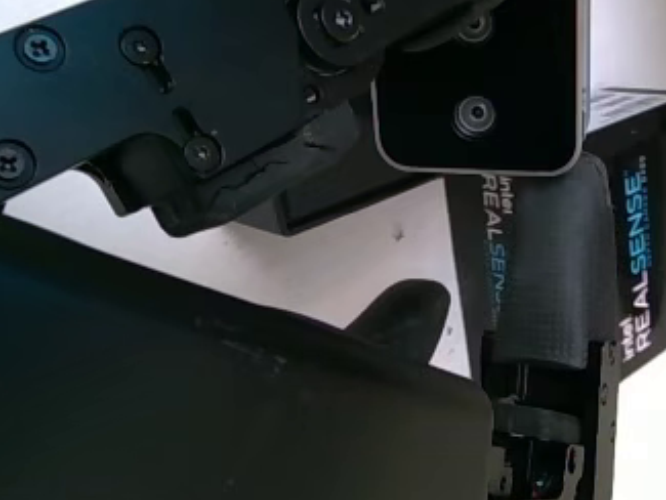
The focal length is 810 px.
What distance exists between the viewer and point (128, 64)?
0.254ft

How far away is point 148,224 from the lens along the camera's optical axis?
20.7cm

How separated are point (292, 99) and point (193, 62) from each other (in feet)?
0.037

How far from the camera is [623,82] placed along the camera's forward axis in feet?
0.976

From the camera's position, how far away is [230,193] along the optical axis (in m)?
0.087

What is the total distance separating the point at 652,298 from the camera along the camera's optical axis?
0.275m

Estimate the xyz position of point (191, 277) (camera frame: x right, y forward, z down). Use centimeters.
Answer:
(-3.6, 21.8, 0.7)

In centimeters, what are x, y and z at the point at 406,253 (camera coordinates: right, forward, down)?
(2.3, 25.3, 0.1)

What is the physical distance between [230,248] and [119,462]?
6.22 inches

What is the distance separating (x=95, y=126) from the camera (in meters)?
0.077

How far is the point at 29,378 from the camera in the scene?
0.194 feet

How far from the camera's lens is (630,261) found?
0.863ft

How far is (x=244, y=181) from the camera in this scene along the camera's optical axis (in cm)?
8.8

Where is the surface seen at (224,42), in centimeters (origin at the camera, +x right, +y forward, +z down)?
(-1.1, 8.2, -2.1)
